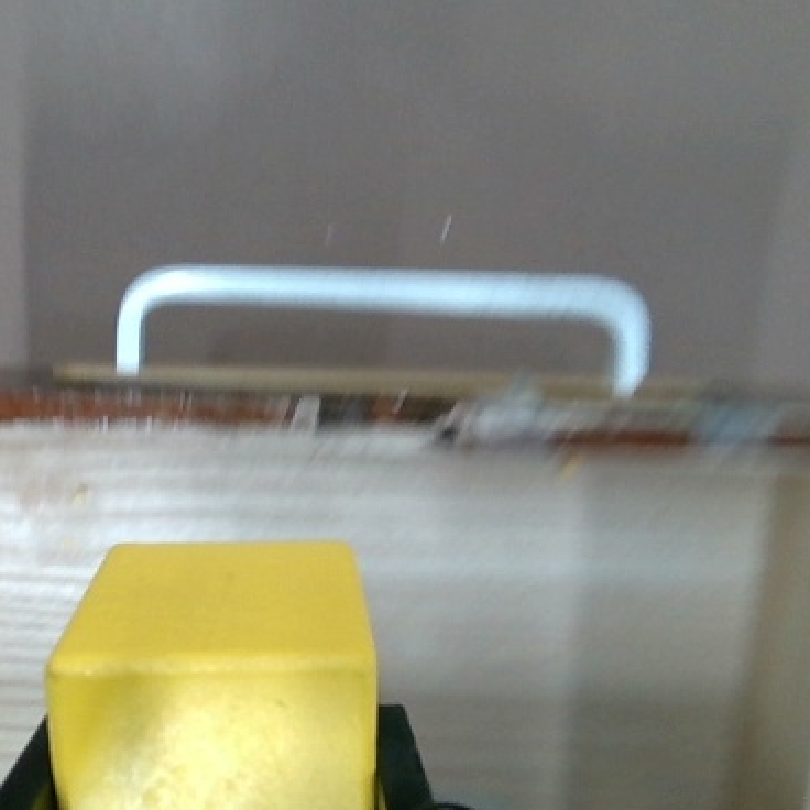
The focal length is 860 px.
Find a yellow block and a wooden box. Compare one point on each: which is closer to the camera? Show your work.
Yellow block: pixel (214, 665), depth ~ 12.6 cm
Wooden box: pixel (630, 593), depth ~ 32.3 cm
Comparison: 12.6 < 32.3
Answer: yellow block
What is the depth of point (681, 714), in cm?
33.5
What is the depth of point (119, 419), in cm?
23.3
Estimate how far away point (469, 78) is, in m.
0.38
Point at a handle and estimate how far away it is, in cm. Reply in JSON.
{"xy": [491, 296], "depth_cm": 27.1}
